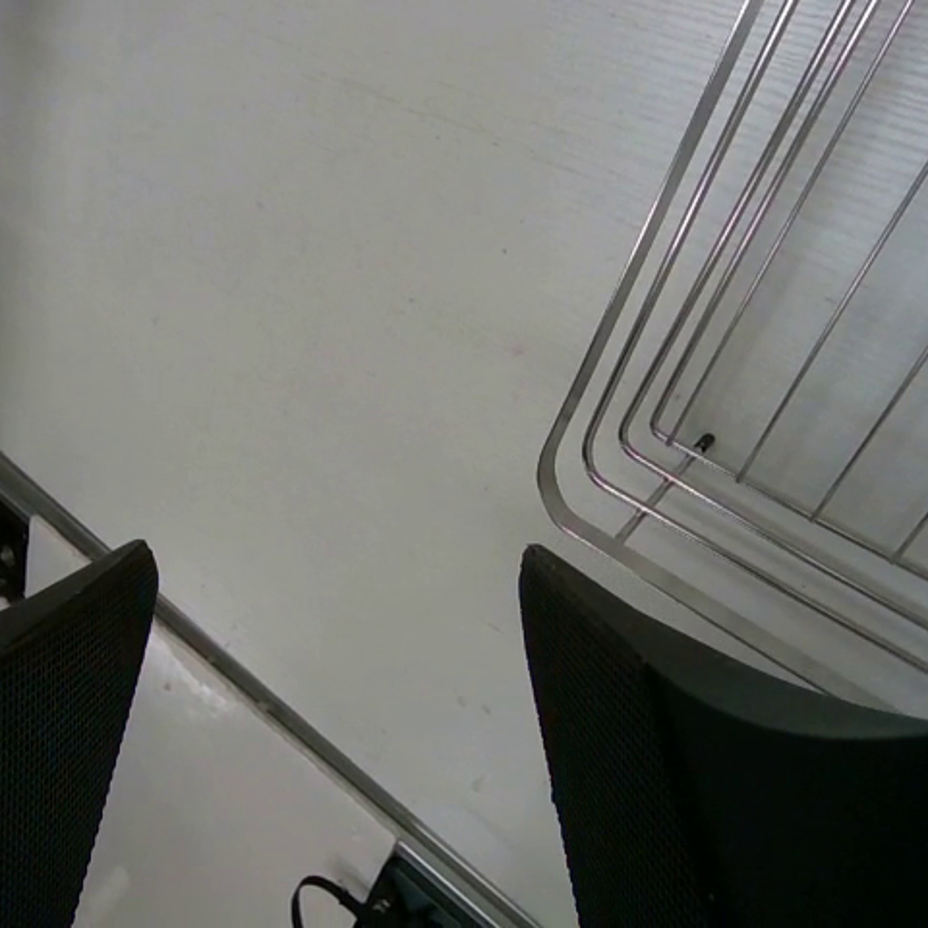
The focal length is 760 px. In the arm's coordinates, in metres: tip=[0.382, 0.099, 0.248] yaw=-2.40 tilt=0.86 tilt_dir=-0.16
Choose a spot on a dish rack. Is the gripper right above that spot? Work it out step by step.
Dish rack: pixel (776, 406)
Spot straight below the gripper: (663, 408)
Gap right in the picture ~ 0.044 m
Gap up in the picture ~ 0.005 m
Picture right, in the arm's axes = (cos(yaw), sin(yaw)) = (cos(-2.40), sin(-2.40)) = (-0.737, -0.675)
Picture up, in the arm's axes = (-sin(yaw), cos(yaw)) = (0.675, -0.737)
Move = gap right * picture right + gap up * picture up = 0.044 * (-0.737, -0.675) + 0.005 * (0.675, -0.737) = (-0.029, -0.033) m
Target = tip + move = (0.382, 0.099) + (-0.029, -0.033) = (0.353, 0.066) m
Length of the move = sqrt((-0.029)**2 + (-0.033)**2) = 0.044 m
Lined up (within 0.02 m)? 0.044 >= 0.02, so no
